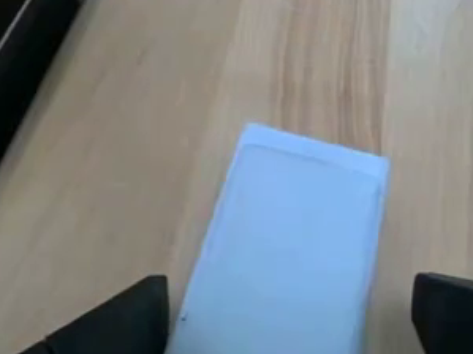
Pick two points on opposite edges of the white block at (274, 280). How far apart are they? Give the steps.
Actual size ≈ 3.2 cm
Edge pixels: (198, 260), (364, 305)
Size in the image = sqrt((364 - 198)^2 + (305 - 260)^2) = 172 px
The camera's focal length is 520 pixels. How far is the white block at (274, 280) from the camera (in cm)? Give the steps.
Distance from the camera = focal length * actual size / size in the image = 520 * 3.2 / 172 = 9.7 cm
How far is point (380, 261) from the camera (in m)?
0.118
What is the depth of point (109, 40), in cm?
14.8
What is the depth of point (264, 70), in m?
0.145
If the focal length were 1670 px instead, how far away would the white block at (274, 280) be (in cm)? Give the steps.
Distance from the camera = focal length * actual size / size in the image = 1670 * 3.2 / 172 = 31.1 cm
